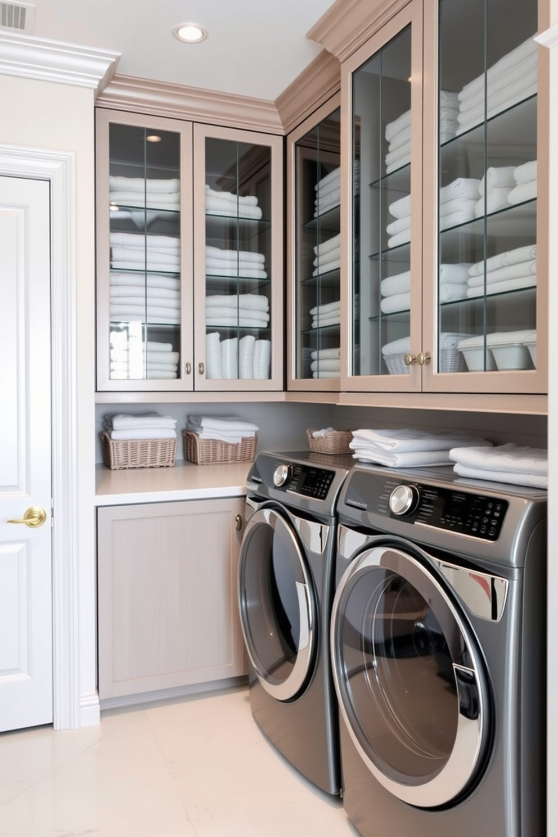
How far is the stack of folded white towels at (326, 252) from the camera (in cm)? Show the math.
Edge pixels: (339, 234), (313, 276)
True span ≈ 19.7 cm
Apparent span = sqrt((339 - 313)^2 + (276 - 234)^2) = 49 px
Focal length ≈ 640 px
Distance = focal length * true span / apparent span = 640 * 19.7 / 49 = 257.3 cm
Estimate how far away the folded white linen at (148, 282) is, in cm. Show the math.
Edge pixels: (109, 278), (179, 283)
True span ≈ 29.5 cm
Apparent span = sqrt((179 - 109)^2 + (283 - 278)^2) = 70 px
Distance = focal length * true span / apparent span = 640 * 29.5 / 70 = 269.7 cm
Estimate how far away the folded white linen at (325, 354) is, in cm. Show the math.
Edge pixels: (311, 354), (340, 353)
True span ≈ 11.8 cm
Apparent span = sqrt((340 - 311)^2 + (354 - 353)^2) = 29 px
Distance = focal length * true span / apparent span = 640 * 11.8 / 29 = 260.4 cm
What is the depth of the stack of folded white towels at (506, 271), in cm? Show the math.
Edge pixels: (467, 279), (536, 264)
True span ≈ 17.3 cm
Apparent span = sqrt((536 - 467)^2 + (279 - 264)^2) = 71 px
Distance = focal length * true span / apparent span = 640 * 17.3 / 71 = 155.9 cm
